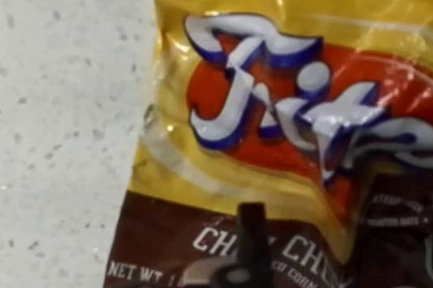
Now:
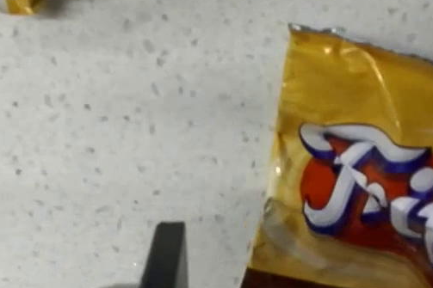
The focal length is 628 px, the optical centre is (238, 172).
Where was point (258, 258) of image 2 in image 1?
[140, 179]
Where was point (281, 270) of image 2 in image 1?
[168, 194]
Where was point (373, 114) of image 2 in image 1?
[258, 0]
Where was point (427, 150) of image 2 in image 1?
[317, 41]
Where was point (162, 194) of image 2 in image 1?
[29, 103]
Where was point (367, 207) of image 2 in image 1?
[265, 120]
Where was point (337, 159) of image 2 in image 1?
[229, 61]
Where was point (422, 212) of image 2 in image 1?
[308, 114]
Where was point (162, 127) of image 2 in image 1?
[22, 19]
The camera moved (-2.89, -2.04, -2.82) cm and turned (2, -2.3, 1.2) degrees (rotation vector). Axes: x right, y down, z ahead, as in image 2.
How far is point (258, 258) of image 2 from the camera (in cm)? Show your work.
In image 1: (140, 179)
Lens distortion: small
Corrected for the turn = (140, 179) rotated by (-2, 2.3, -1.2) degrees = (166, 203)
Disparity in x = 166 − 258 = -92 px
Pixels from centre = 166 − 238 = -72 px
Depth = (focal length × move right − pixels from centre × move ahead) / disparity = (628 × (-2.89) − (-72) × (-2.82)) / (-92) = (-1814.92 − 203.04) / (-92) = -2017.96 / (-92) = 21.9 cm
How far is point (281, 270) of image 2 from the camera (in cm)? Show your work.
In image 1: (168, 194)
Lens distortion: small
Corrected for the turn = (168, 194) rotated by (-2, 2.3, -1.2) degrees = (194, 217)
Disparity in x = 194 − 281 = -87 px
Pixels from centre = 194 − 238 = -44 px
Depth = (focal length × move right − pixels from centre × move ahead) / disparity = (628 × (-2.89) − (-44) × (-2.82)) / (-87) = (-1814.92 − 124.08) / (-87) = -1939 / (-87) = 22.3 cm
